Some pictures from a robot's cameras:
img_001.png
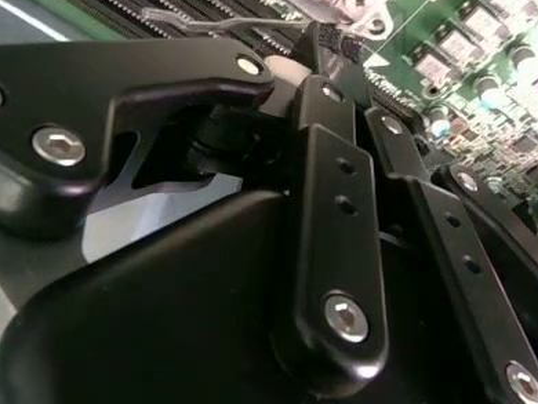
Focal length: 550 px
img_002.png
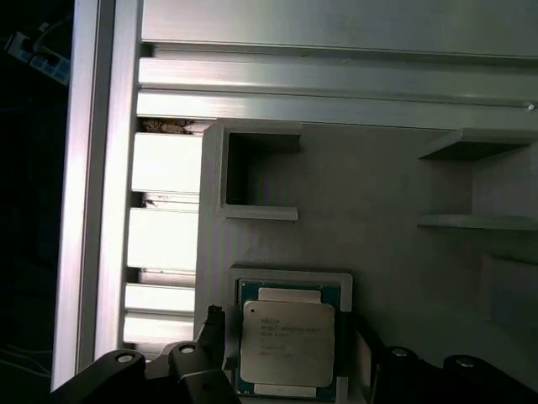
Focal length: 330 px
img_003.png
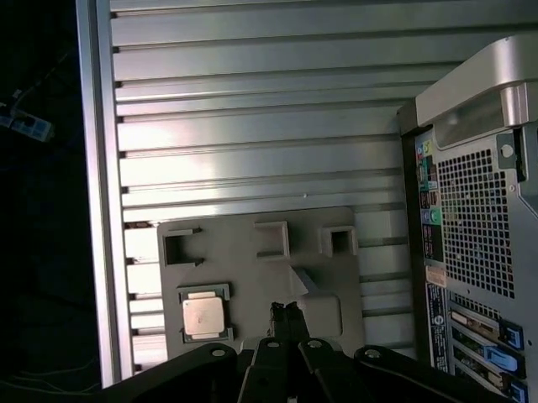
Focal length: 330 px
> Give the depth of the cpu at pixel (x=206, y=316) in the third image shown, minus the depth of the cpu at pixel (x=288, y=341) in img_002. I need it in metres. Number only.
0.202
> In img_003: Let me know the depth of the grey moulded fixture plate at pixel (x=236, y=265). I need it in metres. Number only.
0.367
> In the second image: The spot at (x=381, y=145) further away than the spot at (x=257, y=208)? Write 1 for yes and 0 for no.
1
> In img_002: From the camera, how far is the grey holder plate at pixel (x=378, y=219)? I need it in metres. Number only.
0.163
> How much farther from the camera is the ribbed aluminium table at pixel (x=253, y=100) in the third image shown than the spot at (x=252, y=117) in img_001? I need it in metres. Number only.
0.259
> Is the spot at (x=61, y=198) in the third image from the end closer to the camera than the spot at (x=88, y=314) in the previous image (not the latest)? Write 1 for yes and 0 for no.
1
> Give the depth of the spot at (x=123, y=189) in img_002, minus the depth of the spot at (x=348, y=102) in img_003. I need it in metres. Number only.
-0.203
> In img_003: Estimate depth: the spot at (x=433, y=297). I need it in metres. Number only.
0.359
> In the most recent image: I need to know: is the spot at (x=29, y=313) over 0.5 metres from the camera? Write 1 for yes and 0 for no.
1
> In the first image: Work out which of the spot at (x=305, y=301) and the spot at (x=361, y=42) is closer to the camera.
spot at (x=305, y=301)
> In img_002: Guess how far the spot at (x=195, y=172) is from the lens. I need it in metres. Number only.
0.173
